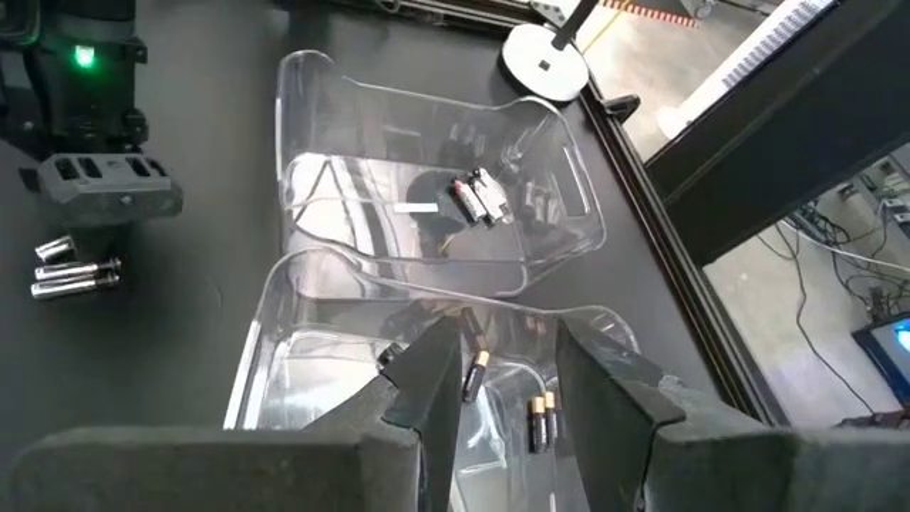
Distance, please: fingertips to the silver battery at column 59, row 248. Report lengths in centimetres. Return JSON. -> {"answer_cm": 36.1}
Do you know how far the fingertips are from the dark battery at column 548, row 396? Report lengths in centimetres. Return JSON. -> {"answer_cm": 29.8}
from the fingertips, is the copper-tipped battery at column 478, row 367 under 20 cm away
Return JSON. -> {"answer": false}
